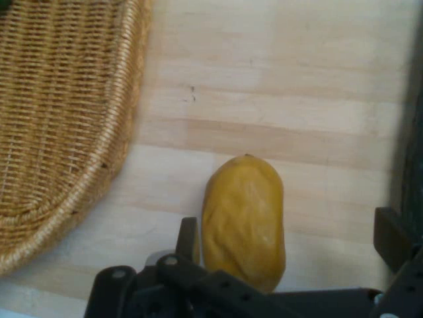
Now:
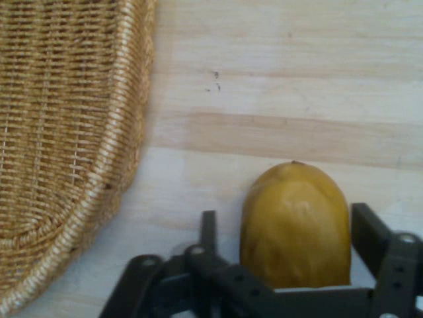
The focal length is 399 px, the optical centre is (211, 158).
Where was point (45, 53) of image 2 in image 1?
[53, 65]
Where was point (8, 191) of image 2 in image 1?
[14, 177]
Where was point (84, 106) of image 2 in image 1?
[84, 109]
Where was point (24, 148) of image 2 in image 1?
[30, 141]
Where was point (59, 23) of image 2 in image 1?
[66, 41]
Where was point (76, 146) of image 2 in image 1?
[75, 141]
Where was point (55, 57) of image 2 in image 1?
[62, 68]
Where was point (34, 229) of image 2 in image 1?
[34, 208]
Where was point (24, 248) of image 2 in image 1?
[25, 224]
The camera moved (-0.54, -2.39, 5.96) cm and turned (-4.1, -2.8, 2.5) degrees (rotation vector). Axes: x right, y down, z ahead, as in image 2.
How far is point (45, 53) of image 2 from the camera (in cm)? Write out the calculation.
Same point in image 1: (53, 65)
Lens distortion: small
With the camera's turn undone = (53, 65) rotated by (4.1, 2.8, -2.5) degrees = (68, 43)
Disparity in x = 68 - 45 = 23 px
Pixels from centre = 68 - 211 = -143 px
Depth = (focal length * move right - pixels from centre * move ahead) / disparity = (399 * (-0.54) - (-143) * 5.96) / 23 = (-215.46 - (-852.28)) / 23 = 636.82 / 23 = 27.7 cm
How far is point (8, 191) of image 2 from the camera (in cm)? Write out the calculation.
Same point in image 1: (14, 177)
Lens distortion: small
With the camera's turn undone = (14, 177) rotated by (4.1, 2.8, -2.5) degrees = (38, 156)
Disparity in y = 156 - 191 = -35 px
Pixels from centre = 156 - 158 = -2 px
Depth = (focal length * move down - pixels from centre * move ahead) / disparity = (399 * (-2.39) - (-2) * 5.96) / (-35) = (-953.61 - (-11.92)) / (-35) = -941.69 / (-35) = 26.9 cm
